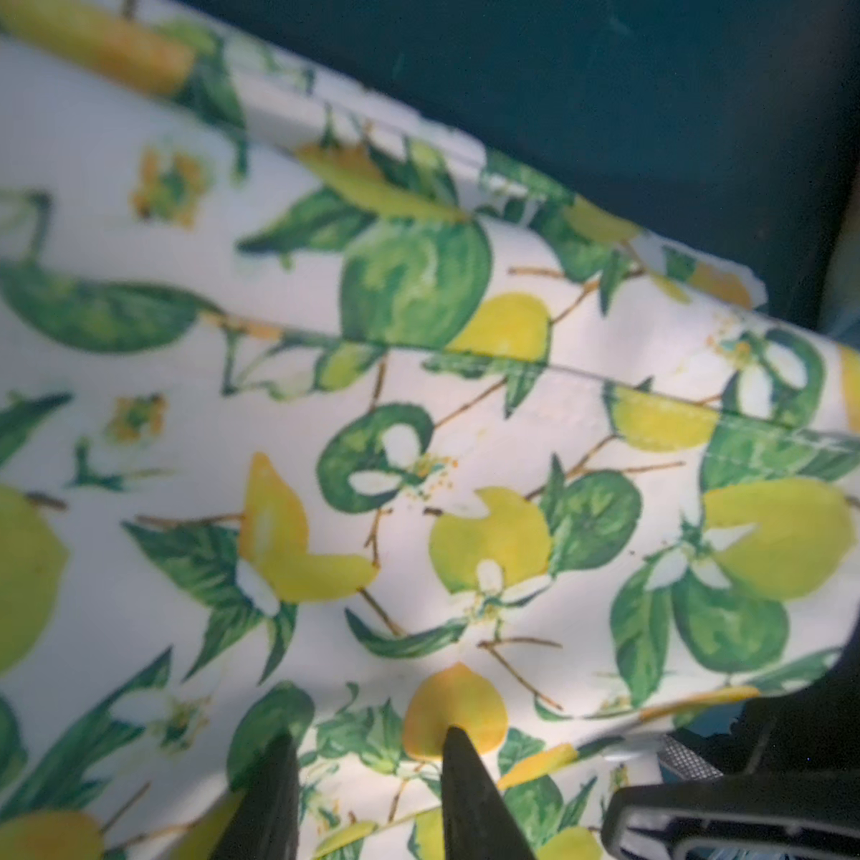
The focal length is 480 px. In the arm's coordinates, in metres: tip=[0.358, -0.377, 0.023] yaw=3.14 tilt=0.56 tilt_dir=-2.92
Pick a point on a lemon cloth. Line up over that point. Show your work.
Lemon cloth: at (214, 425)
Going straight down, the gripper lands at: (374, 719)
Error right in the image: about -0.023 m
Error up in the image: about 0.060 m
Image right, in the arm's axes = (cos(yaw), sin(yaw)) = (cos(3.14), sin(3.14)) = (-1.000, 0.002)
Image up, in the arm's axes = (-sin(yaw), cos(yaw)) = (-0.002, -1.000)
Move = error right * image right + error up * image up = -0.023 * (-1.000, 0.002) + 0.060 * (-0.002, -1.000) = (0.023, -0.060) m
Goal = tip + move = (0.358, -0.377) + (0.023, -0.060) = (0.381, -0.437) m
Distance to move = sqrt(0.023^2 + (-0.060)^2) = 0.064 m
Already lined up (within 0.02 m)? 0.064 >= 0.02, so no
